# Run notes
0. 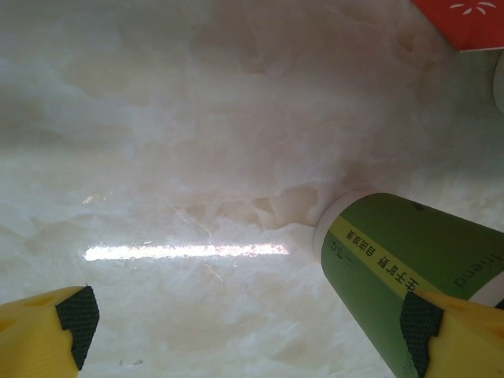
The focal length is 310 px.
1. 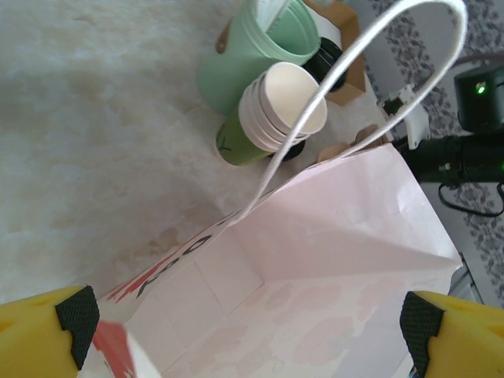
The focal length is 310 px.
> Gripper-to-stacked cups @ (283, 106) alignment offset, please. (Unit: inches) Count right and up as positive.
1.4, 0.3
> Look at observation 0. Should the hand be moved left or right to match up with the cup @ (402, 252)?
right
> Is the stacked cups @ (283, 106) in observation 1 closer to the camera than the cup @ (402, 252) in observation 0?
No.
